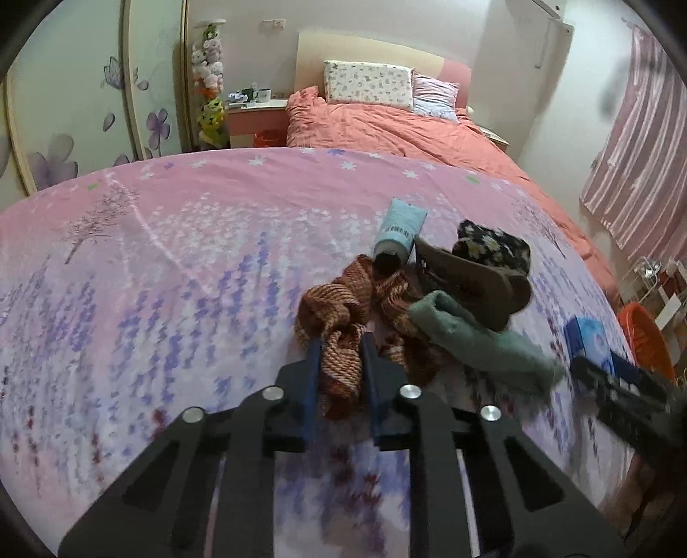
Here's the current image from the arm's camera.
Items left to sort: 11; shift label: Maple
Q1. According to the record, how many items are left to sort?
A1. There are 11 items left to sort.

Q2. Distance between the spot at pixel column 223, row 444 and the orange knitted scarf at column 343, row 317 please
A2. approx. 7.6cm

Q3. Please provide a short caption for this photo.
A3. A black gripper reaches toward a small pile of assorted items in a bedroom.

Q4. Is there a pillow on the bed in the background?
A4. Yes, there is.

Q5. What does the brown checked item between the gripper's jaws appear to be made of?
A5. It appears to be made of woven or knitted fabric.

